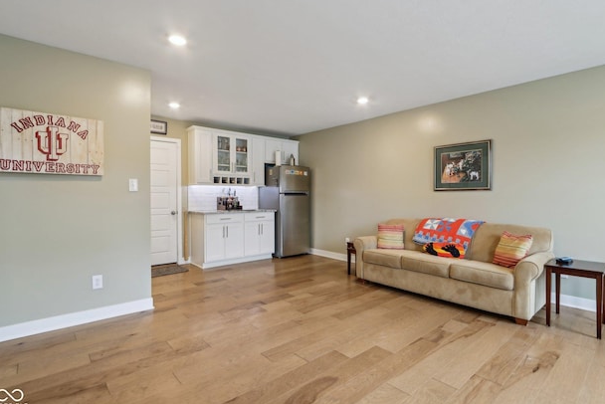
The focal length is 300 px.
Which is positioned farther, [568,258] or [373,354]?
[568,258]

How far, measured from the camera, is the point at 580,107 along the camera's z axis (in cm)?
313

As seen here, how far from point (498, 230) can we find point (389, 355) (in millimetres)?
2167

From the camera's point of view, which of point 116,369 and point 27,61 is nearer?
point 116,369

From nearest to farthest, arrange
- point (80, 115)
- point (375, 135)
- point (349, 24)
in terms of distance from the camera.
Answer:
point (349, 24) → point (80, 115) → point (375, 135)

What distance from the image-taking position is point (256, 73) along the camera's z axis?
10.6 ft

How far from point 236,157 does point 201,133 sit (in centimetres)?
74

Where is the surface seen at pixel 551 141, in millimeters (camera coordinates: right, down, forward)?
(2707, -655, 3295)

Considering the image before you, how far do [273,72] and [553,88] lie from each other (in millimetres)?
3028

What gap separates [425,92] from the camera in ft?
12.4

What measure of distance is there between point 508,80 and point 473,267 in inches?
83.7

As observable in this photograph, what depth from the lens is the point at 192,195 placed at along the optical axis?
5295 mm

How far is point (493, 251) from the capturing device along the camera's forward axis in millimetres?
3379

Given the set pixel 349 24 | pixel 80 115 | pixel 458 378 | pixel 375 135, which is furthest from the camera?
pixel 375 135

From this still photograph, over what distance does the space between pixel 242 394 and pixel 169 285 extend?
8.44 feet

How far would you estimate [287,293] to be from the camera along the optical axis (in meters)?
3.64

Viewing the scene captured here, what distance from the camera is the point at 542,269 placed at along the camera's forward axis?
2.82 metres

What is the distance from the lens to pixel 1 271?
2.42m

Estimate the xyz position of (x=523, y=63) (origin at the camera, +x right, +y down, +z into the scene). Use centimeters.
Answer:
(215, -135, 296)

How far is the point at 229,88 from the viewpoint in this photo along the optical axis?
3.66 m

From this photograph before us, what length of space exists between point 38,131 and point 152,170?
2417 millimetres

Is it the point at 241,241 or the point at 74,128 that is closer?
the point at 74,128

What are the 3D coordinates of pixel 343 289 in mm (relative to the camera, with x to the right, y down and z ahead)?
(521, 1105, 3813)
